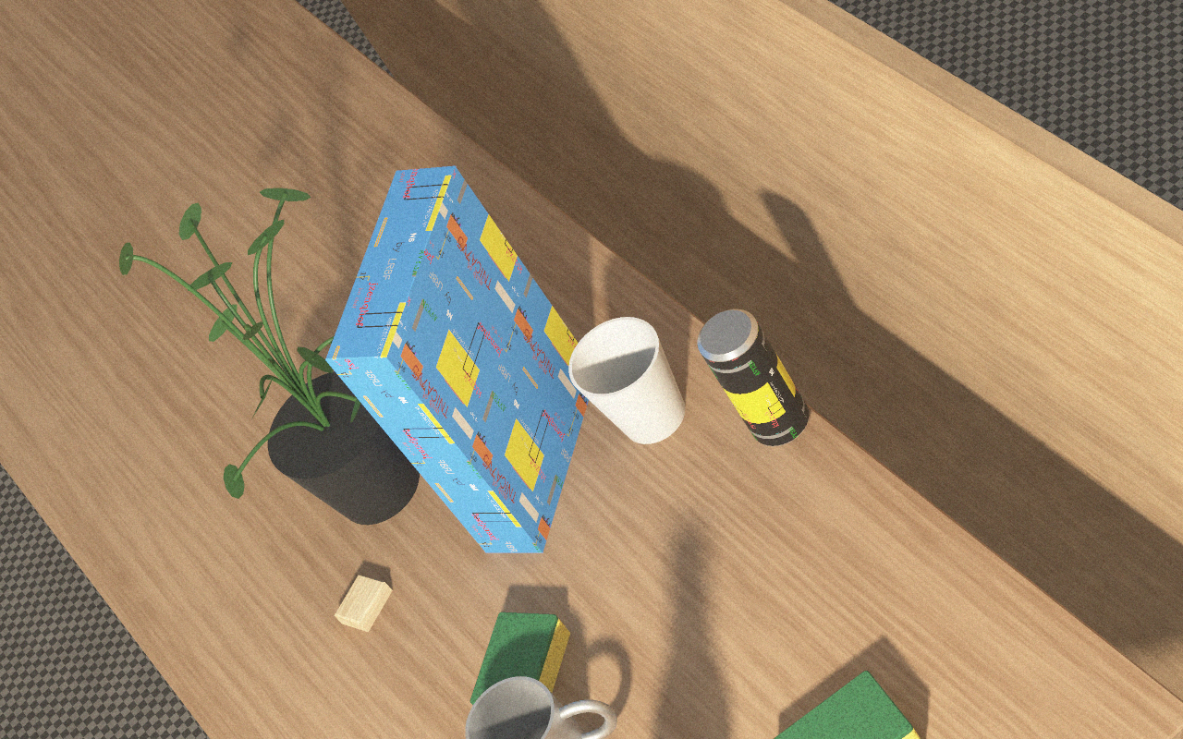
**Question:** Estimate the distance between the camera and the cup at pixel (x=628, y=379). No need to be exact. Tell me briefly.
**Answer:** Somewhere near 212 cm.

**Question:** camera to the mug at pixel (x=531, y=713) distance pls
No need to be exact. Tell me briefly.
**Answer:** It's about 195 cm away.

**Question:** Report the point-to-point distance between the mug at pixel (x=531, y=713) and the block at pixel (x=363, y=602). No need to be exact. Tell me briefly.
**Answer:** roughly 23 cm

**Question:** What's the range from the camera to the spot at pixel (x=568, y=432)? No need to be exact. Tell me briefly.
**Answer:** It's roughly 213 cm from the lens.

